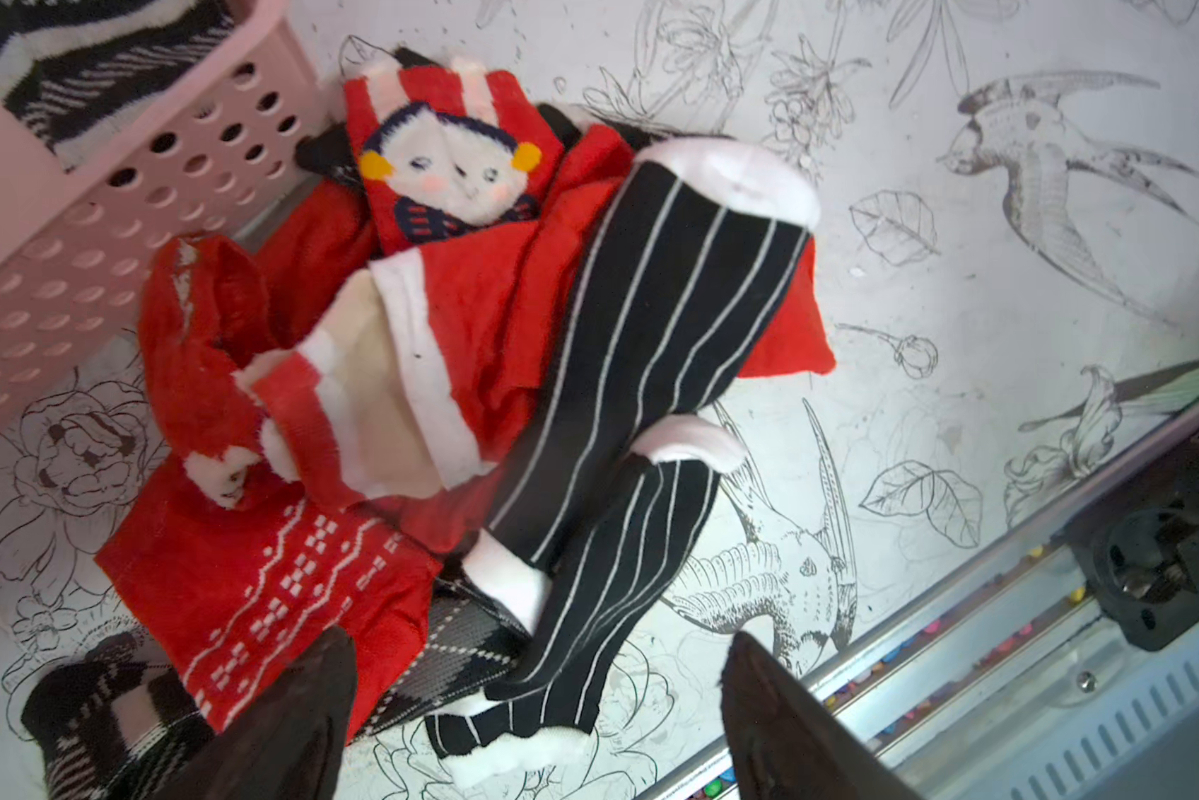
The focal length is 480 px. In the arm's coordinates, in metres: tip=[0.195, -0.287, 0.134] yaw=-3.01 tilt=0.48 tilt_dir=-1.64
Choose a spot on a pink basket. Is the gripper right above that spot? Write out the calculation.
Pink basket: at (22, 247)
Where the gripper would land: (520, 551)
Offset right in the picture ≈ -0.130 m
Offset up in the picture ≈ 0.085 m
Picture right, in the arm's axes = (cos(yaw), sin(yaw)) = (cos(-3.01), sin(-3.01)) = (-0.991, -0.131)
Picture up, in the arm's axes = (-sin(yaw), cos(yaw)) = (0.131, -0.991)
Move = offset right × picture right + offset up × picture up = -0.130 × (-0.991, -0.131) + 0.085 × (0.131, -0.991) = (0.140, -0.067) m
Goal = tip + move = (0.195, -0.287) + (0.140, -0.067) = (0.335, -0.354) m
Length of the move = √(0.140² + (-0.067)²) = 0.155 m
Lined up (within 0.02 m)? 0.155 ≥ 0.02, so no
